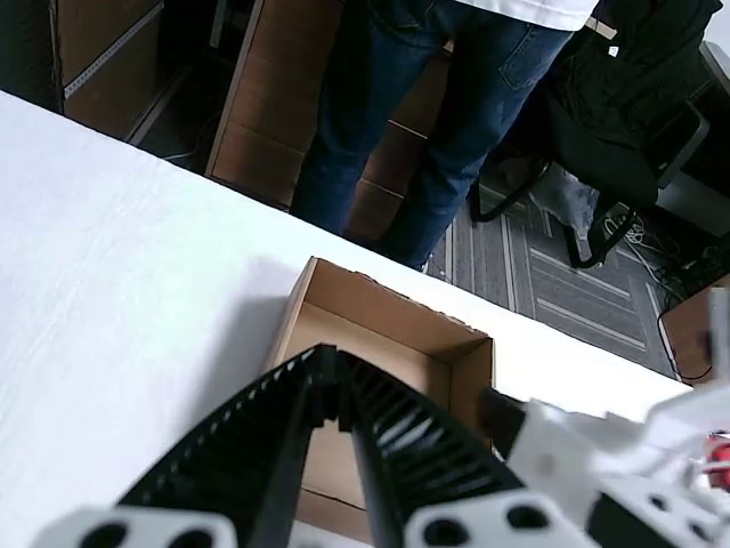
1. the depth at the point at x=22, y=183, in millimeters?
373 mm
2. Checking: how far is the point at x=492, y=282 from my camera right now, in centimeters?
173.0 cm
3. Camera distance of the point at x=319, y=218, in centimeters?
121.0 cm
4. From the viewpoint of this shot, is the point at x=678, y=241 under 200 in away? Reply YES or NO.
YES
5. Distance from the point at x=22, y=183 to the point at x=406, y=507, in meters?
0.402 m
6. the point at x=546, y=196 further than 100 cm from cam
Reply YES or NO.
YES
